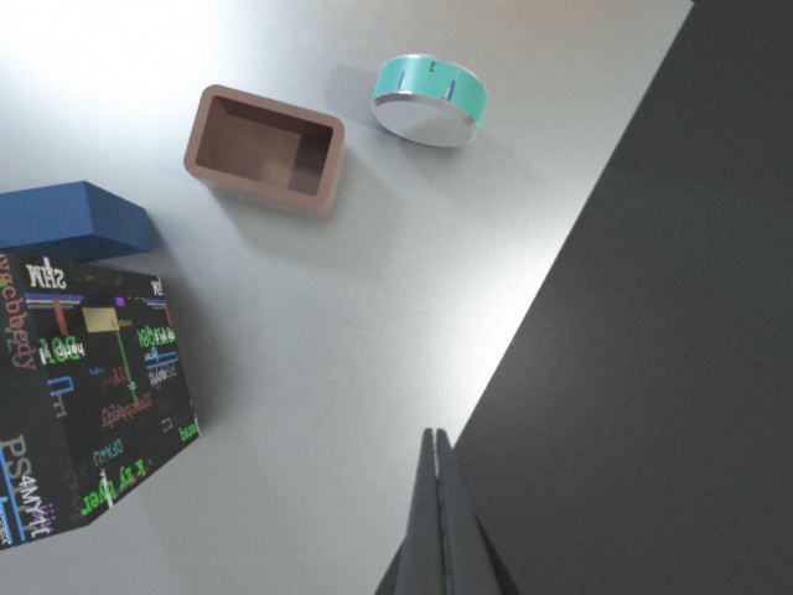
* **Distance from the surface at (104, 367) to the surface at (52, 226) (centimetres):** 10 centimetres
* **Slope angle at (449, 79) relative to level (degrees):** 11 deg
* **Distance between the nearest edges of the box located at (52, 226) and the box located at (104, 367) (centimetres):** 2 centimetres
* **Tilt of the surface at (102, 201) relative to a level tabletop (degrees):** 90 deg
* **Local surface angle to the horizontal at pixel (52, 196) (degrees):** 0 deg
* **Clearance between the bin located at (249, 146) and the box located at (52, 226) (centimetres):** 5 centimetres
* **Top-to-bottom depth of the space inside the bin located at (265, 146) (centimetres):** 4 centimetres
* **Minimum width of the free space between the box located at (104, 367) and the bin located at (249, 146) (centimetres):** 8 centimetres
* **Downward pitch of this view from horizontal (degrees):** 86 deg
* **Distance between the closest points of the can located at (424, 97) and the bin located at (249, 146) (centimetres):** 3 centimetres
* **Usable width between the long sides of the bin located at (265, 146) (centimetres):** 5 centimetres
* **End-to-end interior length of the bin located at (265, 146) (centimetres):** 9 centimetres
